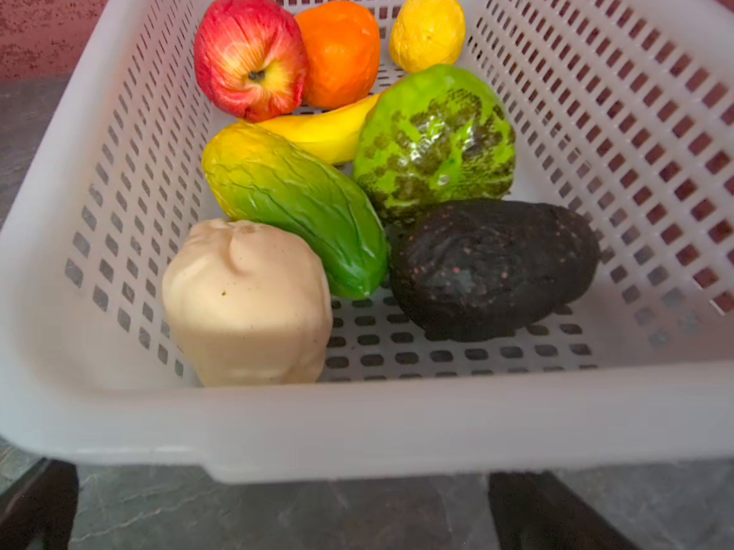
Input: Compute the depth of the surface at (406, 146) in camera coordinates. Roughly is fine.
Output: 0.18 m.
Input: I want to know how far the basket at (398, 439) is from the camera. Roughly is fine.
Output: 0.10 m.
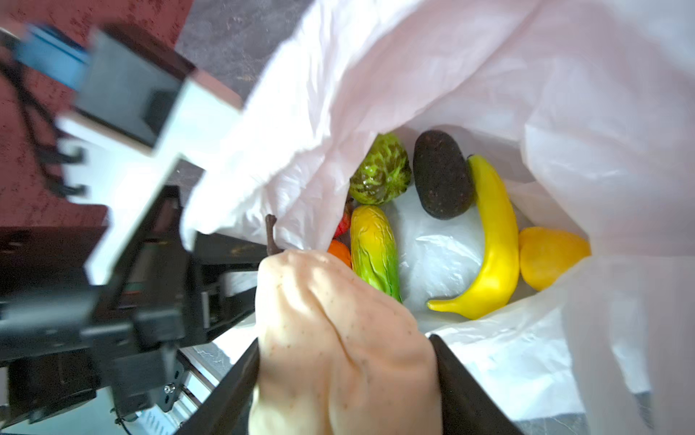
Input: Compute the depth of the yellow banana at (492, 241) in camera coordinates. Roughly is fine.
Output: 0.23 m.
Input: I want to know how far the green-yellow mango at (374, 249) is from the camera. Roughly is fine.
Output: 0.25 m.
